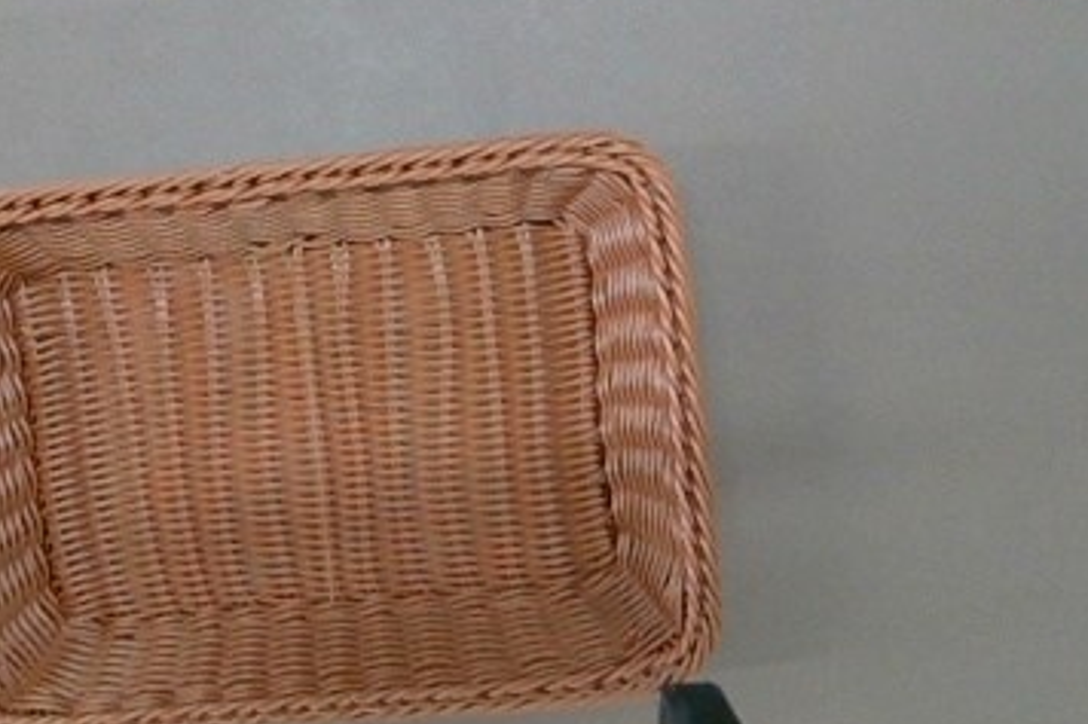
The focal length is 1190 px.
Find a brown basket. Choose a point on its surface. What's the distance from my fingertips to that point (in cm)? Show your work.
Where the fingertips would meet: at (314, 711), depth: about 16.4 cm
Brown basket: at (313, 441), depth: about 55.2 cm
Ahead = object depth - fingertip depth = 55.2 - 16.4 = 38.8 cm
Right of the fingertips: about -2.5 cm
Down from the fingertips: about 2.0 cm
Total distance = sqrt(ahead^2 + right^2 + down^2) = sqrt(38.8^2 + (-2.5)^2 + 2.0^2) = 38.9 cm
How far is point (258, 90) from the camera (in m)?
0.552
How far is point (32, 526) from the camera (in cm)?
55.3
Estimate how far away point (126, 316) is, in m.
0.552
